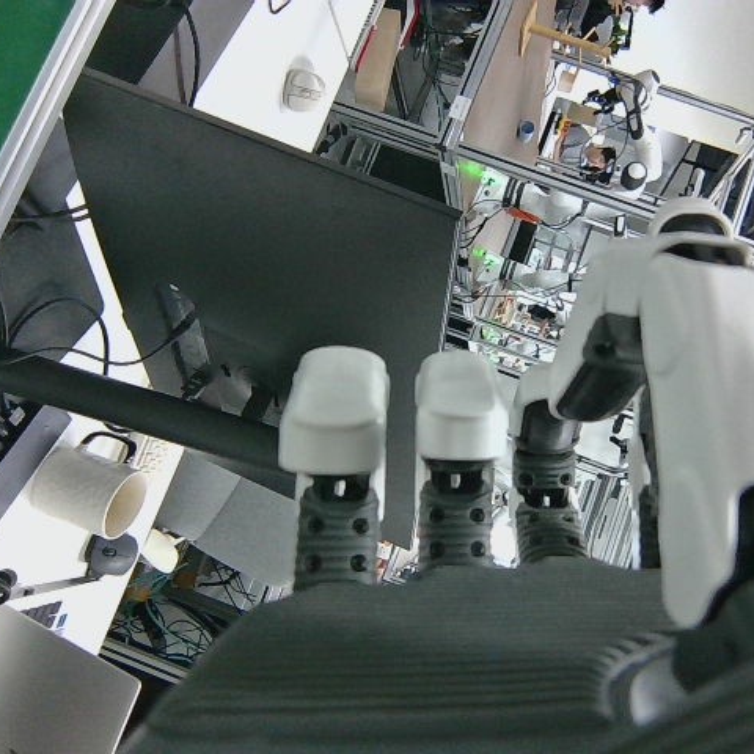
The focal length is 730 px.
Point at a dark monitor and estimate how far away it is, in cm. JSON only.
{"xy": [296, 252], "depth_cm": 54.7}
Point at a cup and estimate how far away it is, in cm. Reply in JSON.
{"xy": [96, 494], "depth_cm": 81.5}
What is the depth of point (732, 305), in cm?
16.2
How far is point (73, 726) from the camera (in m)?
0.749
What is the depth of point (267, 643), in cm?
17.9
